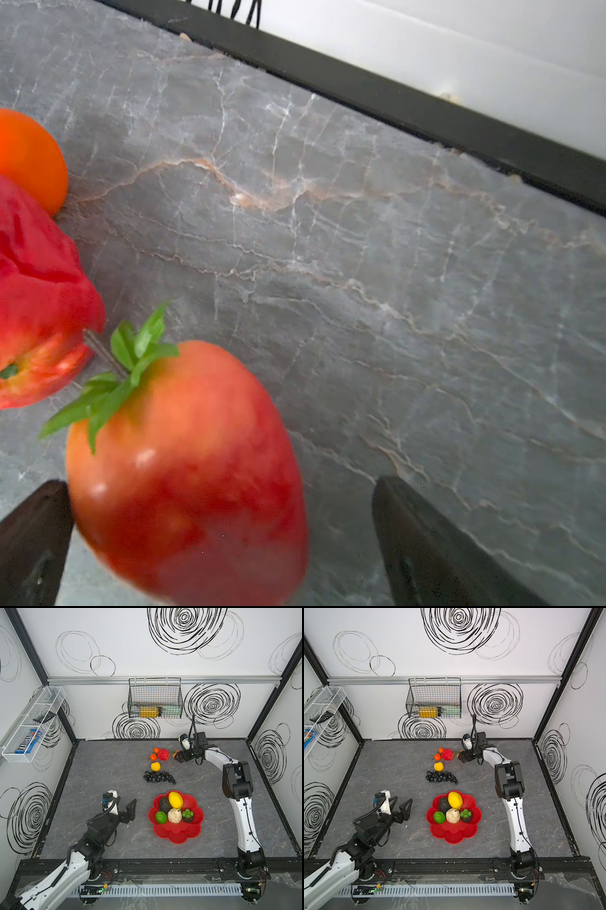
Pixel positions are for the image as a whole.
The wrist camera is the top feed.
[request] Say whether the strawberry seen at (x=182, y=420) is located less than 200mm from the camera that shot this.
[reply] yes
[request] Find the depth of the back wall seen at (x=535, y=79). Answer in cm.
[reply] Estimated at 16.8cm.
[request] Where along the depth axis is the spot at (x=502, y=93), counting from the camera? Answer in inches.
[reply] It's about 7.0in away.
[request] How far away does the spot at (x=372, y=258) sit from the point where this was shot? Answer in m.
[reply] Approximately 0.142m.
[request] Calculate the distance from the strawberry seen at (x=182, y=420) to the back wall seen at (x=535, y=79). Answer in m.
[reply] It comes to 0.189m.
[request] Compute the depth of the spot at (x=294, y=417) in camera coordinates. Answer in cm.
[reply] Somewhere near 12.3cm.
